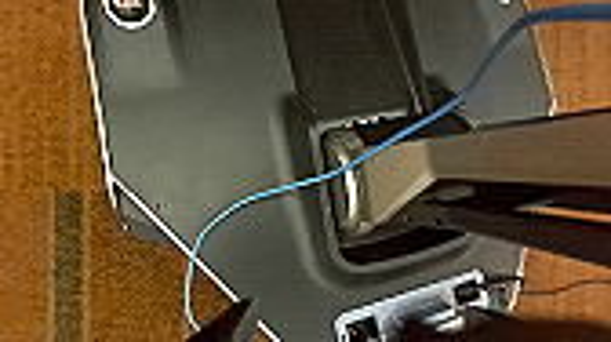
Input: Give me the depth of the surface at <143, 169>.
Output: 36.3 centimetres.
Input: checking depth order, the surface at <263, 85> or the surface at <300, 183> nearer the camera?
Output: The surface at <300, 183>.
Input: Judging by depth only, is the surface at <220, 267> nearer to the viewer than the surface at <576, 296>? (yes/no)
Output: Yes.
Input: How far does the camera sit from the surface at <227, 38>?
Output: 40.1 centimetres.
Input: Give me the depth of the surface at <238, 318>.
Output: 11.1 centimetres.
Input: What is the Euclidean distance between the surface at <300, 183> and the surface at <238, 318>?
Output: 22.6 centimetres.
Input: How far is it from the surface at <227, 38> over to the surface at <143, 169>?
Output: 18.4 centimetres.
